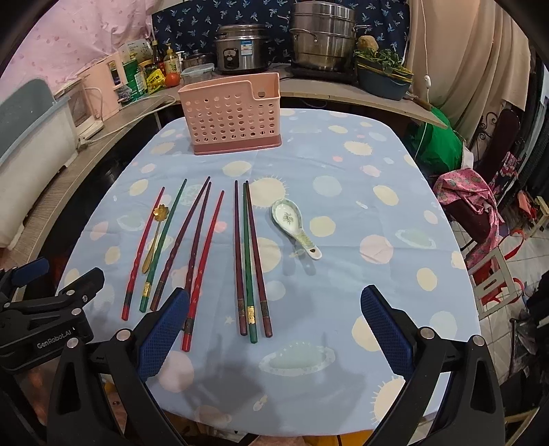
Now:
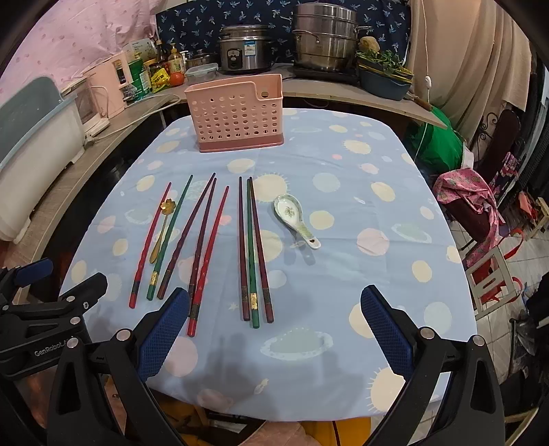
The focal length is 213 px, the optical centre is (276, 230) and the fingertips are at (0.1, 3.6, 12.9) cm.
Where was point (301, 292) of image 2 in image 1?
[302, 304]
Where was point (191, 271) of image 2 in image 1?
[185, 282]
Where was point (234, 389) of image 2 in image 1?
[232, 405]
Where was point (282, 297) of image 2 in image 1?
[280, 310]
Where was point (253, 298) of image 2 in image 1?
[250, 312]
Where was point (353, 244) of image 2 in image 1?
[356, 252]
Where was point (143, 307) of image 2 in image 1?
[136, 319]
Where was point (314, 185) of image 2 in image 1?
[314, 189]
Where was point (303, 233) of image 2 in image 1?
[302, 241]
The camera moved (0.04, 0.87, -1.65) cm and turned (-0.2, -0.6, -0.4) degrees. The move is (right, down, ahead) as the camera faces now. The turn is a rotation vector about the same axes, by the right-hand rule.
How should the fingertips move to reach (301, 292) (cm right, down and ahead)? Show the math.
In image 1: (302, 304)
Lens distortion: too large to triangulate
Depth ≈ 23.6 cm
Right of the camera ≈ 2.9 cm
Down from the camera ≈ 7.1 cm
Offset = (right, down, depth) - fingertips = (2.9, 7.1, 23.6) - (0.1, 3.6, 12.9) = (2.8, 3.5, 10.7) cm
Between the fingers? no
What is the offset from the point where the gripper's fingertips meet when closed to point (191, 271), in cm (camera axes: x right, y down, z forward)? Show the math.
In image 1: (185, 282)
Lens distortion: small
With the camera's turn undone = (185, 282) rotated by (0.2, 0.6, 0.4) degrees = (187, 280)
Disparity in y = 280 - 271 = 9 px, too small to triangulate
Depth ≈ 25.2 cm
Right of the camera ≈ -10.7 cm
Down from the camera ≈ 5.2 cm
Offset = (right, down, depth) - fingertips = (-10.7, 5.2, 25.2) - (0.1, 3.6, 12.9) = (-10.8, 1.6, 12.3) cm
Between the fingers? no
